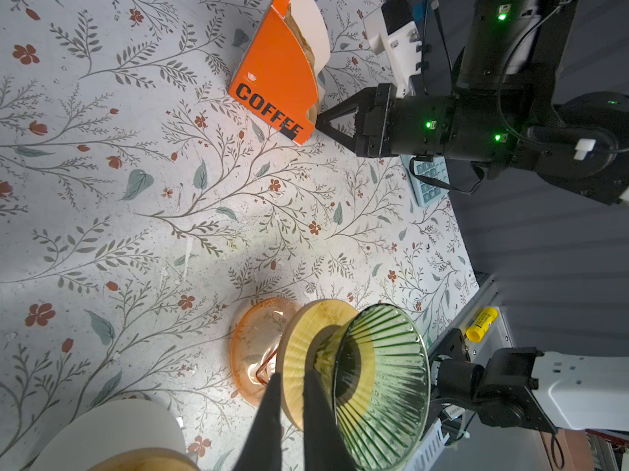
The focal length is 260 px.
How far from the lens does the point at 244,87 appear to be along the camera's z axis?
11.65 inches

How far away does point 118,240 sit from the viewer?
0.221 m

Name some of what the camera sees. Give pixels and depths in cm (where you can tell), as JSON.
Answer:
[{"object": "green ribbed dripper", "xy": [380, 383], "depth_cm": 22.3}, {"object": "orange glass carafe", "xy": [254, 350]}, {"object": "orange box marked COFFEE", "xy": [274, 81], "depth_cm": 28.0}]

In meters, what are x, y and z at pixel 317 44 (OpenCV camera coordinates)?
(0.002, -0.186, 0.277)

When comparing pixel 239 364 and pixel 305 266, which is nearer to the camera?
pixel 239 364

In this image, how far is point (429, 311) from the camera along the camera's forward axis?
484 mm

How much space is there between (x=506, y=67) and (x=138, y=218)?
1.096ft

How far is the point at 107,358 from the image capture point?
8.03 inches

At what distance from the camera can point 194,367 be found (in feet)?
0.797

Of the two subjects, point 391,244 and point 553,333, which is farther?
point 553,333

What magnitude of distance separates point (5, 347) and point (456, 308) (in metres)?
0.614

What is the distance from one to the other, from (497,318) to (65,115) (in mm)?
802

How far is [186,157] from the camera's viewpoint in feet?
0.882

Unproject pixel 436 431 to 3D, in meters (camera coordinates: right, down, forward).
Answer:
(0.191, 0.293, 0.440)

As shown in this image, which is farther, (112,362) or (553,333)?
(553,333)

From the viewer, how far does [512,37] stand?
21.8 centimetres

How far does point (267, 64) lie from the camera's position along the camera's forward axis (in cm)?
26.5

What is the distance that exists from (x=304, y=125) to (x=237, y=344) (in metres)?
0.249
